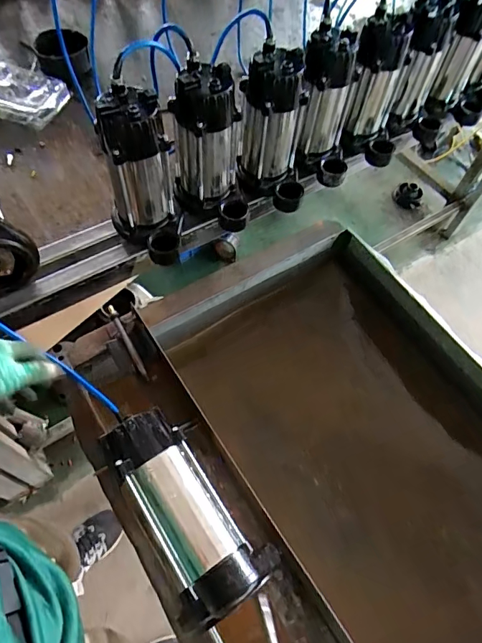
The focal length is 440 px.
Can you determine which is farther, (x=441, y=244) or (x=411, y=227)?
(x=441, y=244)

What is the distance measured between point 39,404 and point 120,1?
1.179 meters

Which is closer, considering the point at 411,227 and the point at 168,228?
the point at 168,228

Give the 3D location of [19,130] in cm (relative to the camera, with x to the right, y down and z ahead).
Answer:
(-45.5, -39.1, 89.7)

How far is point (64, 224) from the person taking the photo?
795 mm

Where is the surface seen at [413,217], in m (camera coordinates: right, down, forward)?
(0.789, -0.478, 2.001)

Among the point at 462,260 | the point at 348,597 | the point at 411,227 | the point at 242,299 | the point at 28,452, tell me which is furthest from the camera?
the point at 462,260

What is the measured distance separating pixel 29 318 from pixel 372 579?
0.676 m

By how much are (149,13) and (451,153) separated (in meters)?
1.680

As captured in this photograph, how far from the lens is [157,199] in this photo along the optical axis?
738 mm

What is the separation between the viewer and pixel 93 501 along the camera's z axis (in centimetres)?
129.3

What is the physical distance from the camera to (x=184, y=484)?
1.614 feet

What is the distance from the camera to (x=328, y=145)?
0.889 meters

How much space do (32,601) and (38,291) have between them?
0.479m

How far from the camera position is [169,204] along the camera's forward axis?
29.82 inches

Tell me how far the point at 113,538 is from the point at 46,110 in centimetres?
107.4

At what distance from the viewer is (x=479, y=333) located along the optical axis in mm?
1733

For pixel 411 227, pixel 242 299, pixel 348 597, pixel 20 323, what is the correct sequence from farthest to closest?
1. pixel 411 227
2. pixel 242 299
3. pixel 20 323
4. pixel 348 597

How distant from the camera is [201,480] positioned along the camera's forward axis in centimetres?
51.6

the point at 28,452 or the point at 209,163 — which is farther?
the point at 28,452

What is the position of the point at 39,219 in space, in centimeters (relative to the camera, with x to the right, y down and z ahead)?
(-36.6, -18.6, 79.6)

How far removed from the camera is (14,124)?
0.901 metres

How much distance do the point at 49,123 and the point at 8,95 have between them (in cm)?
11.2
